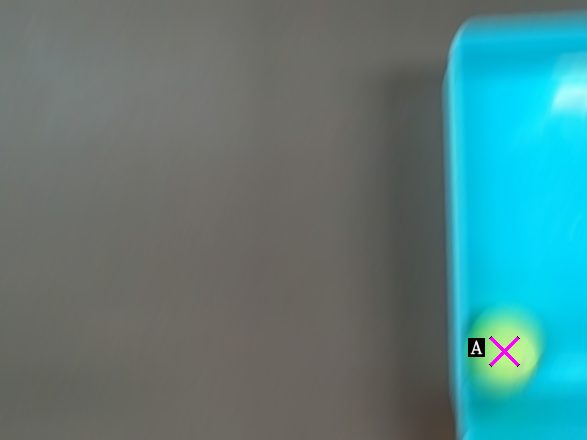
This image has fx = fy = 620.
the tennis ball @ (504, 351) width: 6.1 centimetres
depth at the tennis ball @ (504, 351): 51.6 centimetres
